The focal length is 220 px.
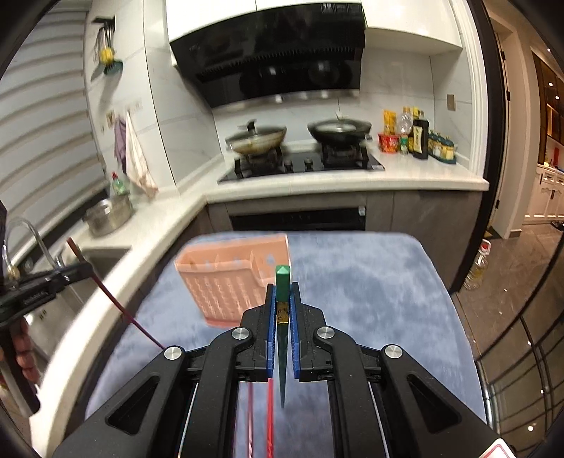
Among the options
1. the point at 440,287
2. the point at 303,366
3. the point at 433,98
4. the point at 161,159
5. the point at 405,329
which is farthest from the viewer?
the point at 433,98

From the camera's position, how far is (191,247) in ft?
1.241

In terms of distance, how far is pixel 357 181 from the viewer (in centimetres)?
79.1

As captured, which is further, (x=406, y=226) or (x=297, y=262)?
(x=406, y=226)

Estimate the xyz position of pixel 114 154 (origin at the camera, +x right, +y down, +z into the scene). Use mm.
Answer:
(-843, -410, 790)

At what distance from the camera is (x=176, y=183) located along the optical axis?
0.908 metres

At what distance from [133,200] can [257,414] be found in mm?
1158

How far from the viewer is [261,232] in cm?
67.6

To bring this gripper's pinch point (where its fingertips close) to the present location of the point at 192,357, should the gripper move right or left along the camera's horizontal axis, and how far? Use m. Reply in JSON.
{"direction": "left", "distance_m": 0.033}

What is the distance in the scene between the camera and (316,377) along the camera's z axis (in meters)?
0.062

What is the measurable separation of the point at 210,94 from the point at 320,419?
143.7cm

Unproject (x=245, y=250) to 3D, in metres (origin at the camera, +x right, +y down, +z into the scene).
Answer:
(-0.064, 0.023, 0.371)

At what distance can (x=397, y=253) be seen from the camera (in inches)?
18.80

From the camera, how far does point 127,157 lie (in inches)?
30.54

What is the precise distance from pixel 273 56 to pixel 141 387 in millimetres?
1185

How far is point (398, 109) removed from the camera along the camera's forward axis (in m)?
1.058

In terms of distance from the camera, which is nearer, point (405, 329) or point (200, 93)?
point (405, 329)

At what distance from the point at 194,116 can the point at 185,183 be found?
419mm

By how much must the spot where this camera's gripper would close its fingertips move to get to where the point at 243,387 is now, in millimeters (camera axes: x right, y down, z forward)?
(-64, 198, 149)

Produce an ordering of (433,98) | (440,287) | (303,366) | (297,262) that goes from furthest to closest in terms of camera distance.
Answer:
(433,98) → (297,262) → (440,287) → (303,366)

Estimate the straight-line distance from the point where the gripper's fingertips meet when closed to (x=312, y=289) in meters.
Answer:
0.315

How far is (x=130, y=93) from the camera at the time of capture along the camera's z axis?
64.4 cm

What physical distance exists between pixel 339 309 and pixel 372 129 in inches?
47.68

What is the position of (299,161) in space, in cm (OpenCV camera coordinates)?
(8.4, -38.3, 106.5)

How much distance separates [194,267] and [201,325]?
152mm

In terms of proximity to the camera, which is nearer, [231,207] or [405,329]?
[405,329]

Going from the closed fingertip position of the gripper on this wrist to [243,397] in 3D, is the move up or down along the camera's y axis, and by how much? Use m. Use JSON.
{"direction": "down", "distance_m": 0.208}
